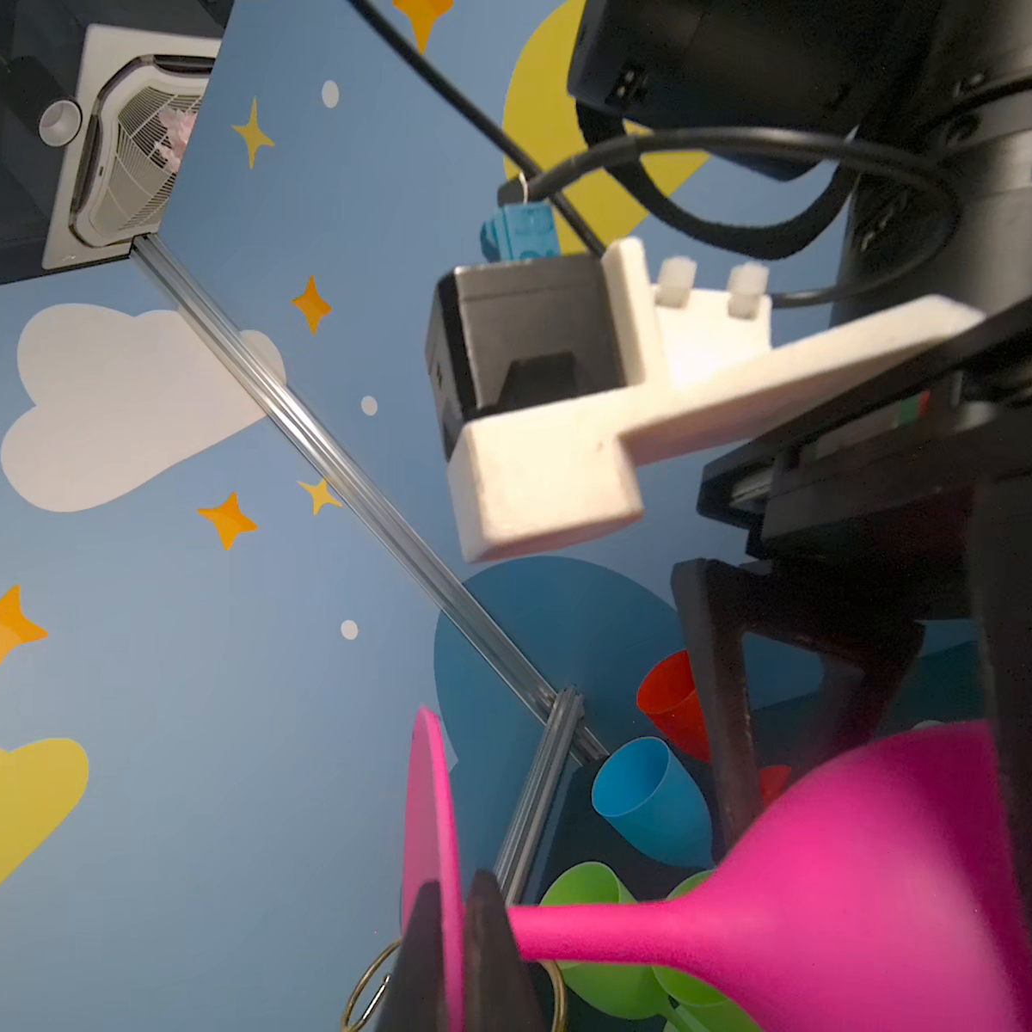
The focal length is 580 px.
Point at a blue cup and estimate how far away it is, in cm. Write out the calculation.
Location: (670, 811)
Endpoints: (630, 841), (692, 779)
Apparent span = √((692 − 630)² + (841 − 779)²) = 88 px
Physical span ≈ 7.3 cm
Distance from the camera = focal length × physical span ÷ apparent span = 580 × 7.3 ÷ 88 = 48.1 cm
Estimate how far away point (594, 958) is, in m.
0.10
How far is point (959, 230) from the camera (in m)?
0.12
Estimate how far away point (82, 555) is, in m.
0.57
